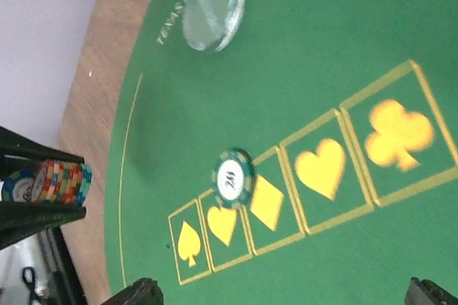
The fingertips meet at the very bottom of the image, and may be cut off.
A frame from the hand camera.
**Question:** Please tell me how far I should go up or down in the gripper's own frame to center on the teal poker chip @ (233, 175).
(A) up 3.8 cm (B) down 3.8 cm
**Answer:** B

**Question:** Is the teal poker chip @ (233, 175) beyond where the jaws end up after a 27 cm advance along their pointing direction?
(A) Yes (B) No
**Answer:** B

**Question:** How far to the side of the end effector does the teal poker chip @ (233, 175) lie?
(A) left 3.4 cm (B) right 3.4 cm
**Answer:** A

